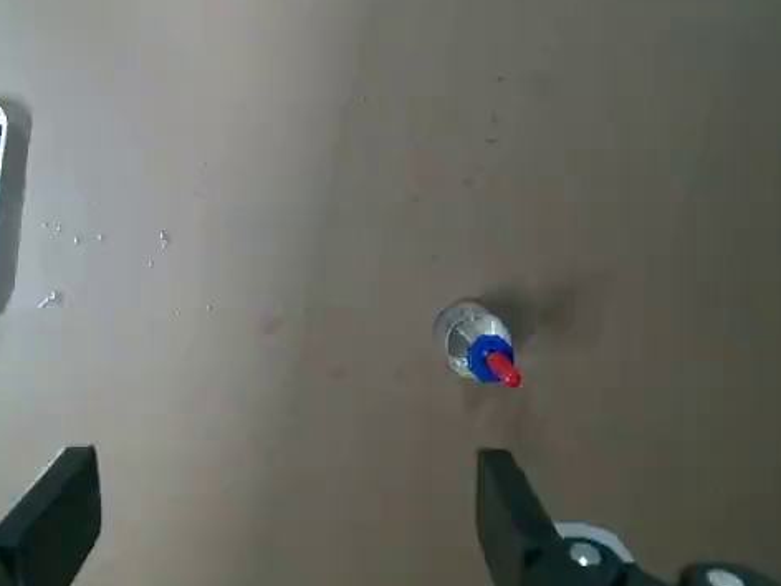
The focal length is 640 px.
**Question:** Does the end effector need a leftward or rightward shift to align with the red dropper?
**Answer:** Right.

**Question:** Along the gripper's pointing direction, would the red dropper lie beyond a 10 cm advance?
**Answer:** Yep.

